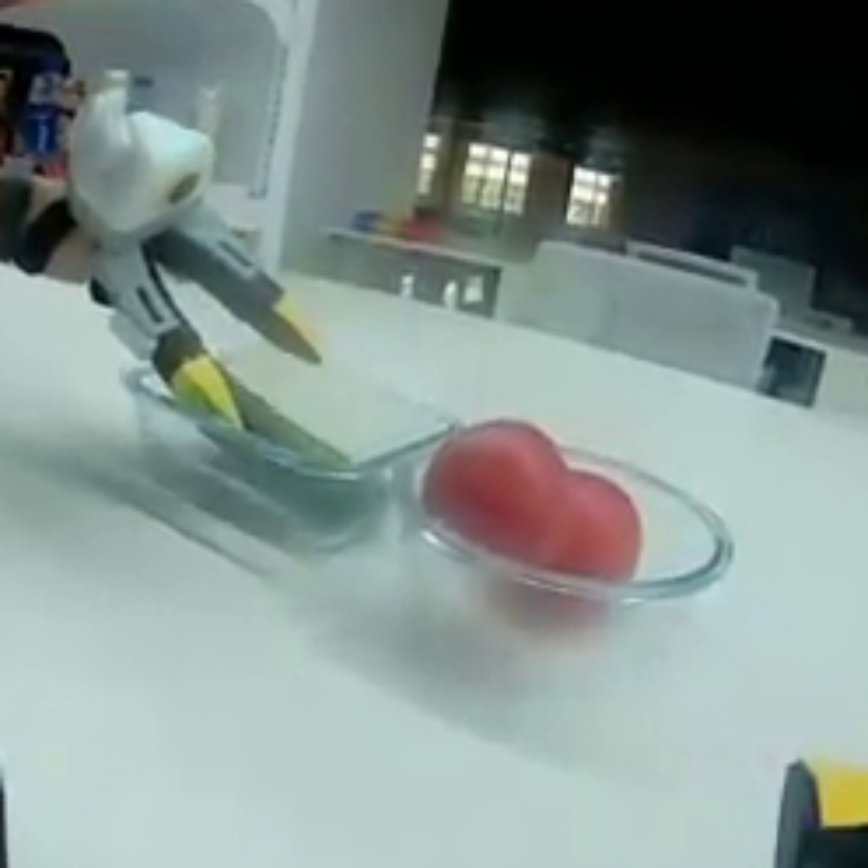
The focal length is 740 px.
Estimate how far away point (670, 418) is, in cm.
80.2
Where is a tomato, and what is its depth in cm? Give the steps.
Location: (495, 481)
Edges: (434, 462), (557, 503)
Size in the image = √((557 − 434)² + (503 − 462)²) = 130 px
Physical size ≈ 5.5 cm
Distance = focal length × physical size / size in the image = 740 × 5.5 / 130 = 31.3 cm
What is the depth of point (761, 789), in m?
0.245
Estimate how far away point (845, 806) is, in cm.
8.0
